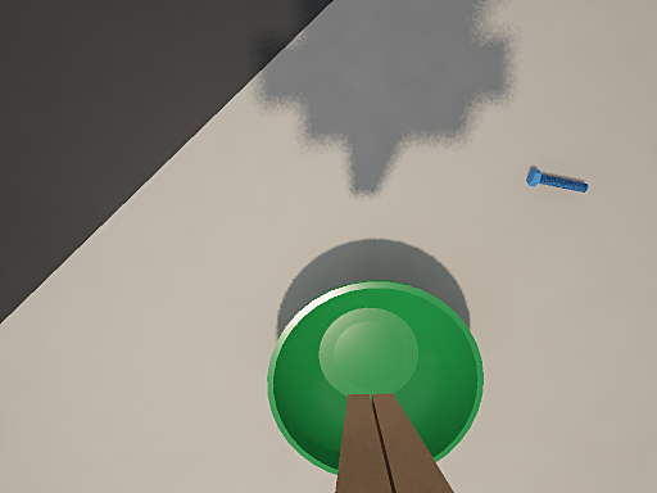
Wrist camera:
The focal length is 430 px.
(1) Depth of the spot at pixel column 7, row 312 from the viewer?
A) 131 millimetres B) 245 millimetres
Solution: B
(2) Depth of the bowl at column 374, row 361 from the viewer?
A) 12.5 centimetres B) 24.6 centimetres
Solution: B
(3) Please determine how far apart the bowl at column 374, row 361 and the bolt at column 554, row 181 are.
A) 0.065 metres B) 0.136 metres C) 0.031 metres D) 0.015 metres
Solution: B
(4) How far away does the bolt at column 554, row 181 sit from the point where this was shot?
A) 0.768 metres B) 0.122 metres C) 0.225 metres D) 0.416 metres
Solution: C
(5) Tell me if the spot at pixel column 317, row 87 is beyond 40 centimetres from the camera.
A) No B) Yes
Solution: A
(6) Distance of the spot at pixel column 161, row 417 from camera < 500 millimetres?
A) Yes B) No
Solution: A
